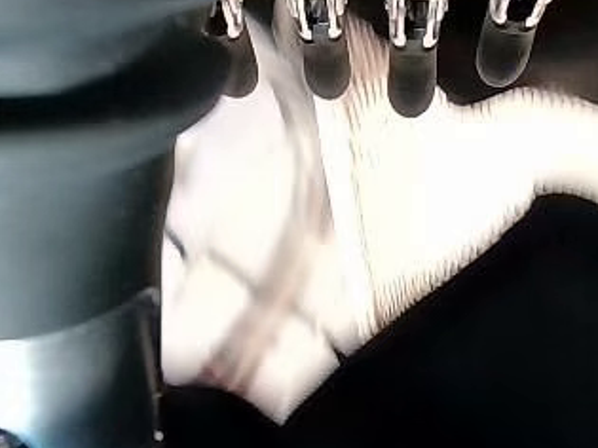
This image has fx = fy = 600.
depth to the spot at pixel (137, 105) (centimetres)	6.6
the spot at pixel (8, 245) depth from viewpoint (centimetres)	7.2
est. distance the spot at pixel (173, 44) to the spot at pixel (137, 105) (centimetres)	0.8
sensor-to-spot at pixel (418, 44) distance (centimetres)	15.1
